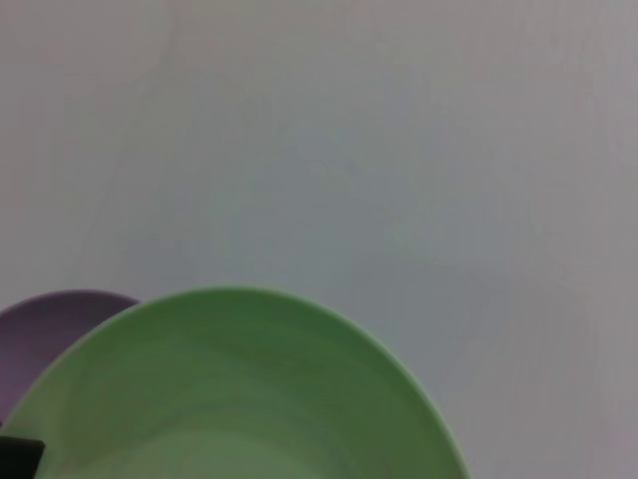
The distance from the camera to the spot at pixel <12, 281> is 61.5 cm.
Measured from the camera, the spot at pixel <271, 231> is 58.6 cm away.
The z-distance from the camera to the spot at pixel <299, 44> is 63.3 cm.
The segment joining the spot at pixel <349, 24> and the spot at pixel <12, 281> has a length of 43.2 cm.
Between the spot at pixel <271, 231> and the spot at pixel <520, 196>, the distance is 23.5 cm.
The camera is separated from the spot at pixel <349, 110> by 60.5 cm.
The distance from the camera to the spot at pixel <349, 24> is 63.0 cm.
The spot at pixel <299, 44> and the spot at pixel <349, 110> are 9.4 cm apart.
